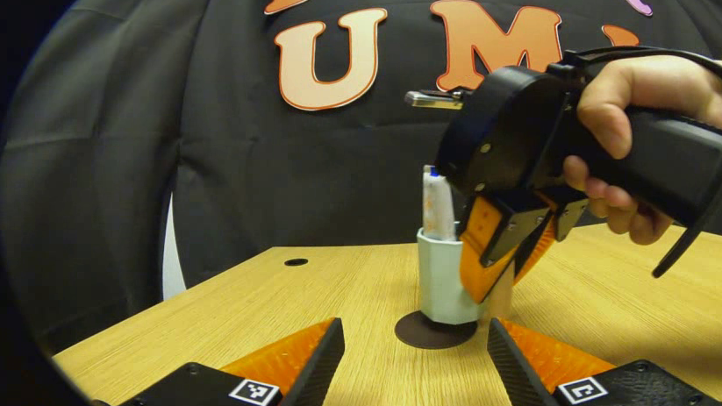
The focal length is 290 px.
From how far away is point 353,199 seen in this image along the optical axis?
0.69 meters

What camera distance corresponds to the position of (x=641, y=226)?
9.4 cm

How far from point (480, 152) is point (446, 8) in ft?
2.34

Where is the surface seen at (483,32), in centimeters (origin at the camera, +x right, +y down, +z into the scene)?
(28.4, -49.3, 53.5)

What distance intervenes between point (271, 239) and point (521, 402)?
750mm

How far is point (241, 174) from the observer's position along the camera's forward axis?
0.71 m

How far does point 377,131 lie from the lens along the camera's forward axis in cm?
65.3

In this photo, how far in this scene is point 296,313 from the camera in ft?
1.17

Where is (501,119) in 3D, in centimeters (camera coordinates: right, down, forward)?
(5.9, -4.2, 10.6)

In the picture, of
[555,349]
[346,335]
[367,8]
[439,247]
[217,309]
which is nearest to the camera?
[555,349]

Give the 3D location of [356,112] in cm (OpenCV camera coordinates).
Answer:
(-1.7, -24.9, 65.4)

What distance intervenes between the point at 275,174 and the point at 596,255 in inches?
30.36

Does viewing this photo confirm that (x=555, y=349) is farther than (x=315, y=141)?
No

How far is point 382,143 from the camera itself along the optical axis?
0.66 meters

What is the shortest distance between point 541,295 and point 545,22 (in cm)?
77.7

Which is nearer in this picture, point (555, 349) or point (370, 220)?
point (555, 349)

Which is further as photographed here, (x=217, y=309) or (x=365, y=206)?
(x=365, y=206)

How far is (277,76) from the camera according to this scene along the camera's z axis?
0.68 m

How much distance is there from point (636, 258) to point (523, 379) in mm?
478

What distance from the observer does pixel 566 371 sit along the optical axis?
0.229ft

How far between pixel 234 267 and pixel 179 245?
0.22m

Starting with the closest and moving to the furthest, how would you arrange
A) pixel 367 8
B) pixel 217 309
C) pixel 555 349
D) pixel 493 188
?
1. pixel 555 349
2. pixel 493 188
3. pixel 217 309
4. pixel 367 8

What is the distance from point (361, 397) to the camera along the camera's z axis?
18.2 centimetres
